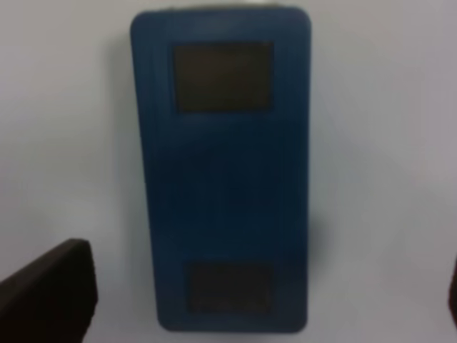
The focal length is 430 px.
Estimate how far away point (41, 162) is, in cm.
15.3
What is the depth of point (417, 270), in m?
0.142
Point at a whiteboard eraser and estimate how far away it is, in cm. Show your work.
Pixel: (222, 172)
Endpoints: (144, 170), (308, 170)
Span in pixels = 308 - 144 = 164 px
Real span: about 4.9 cm
Distance = focal length * real span / span in pixels = 430 * 4.9 / 164 = 12.8 cm
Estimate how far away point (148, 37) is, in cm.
12.2
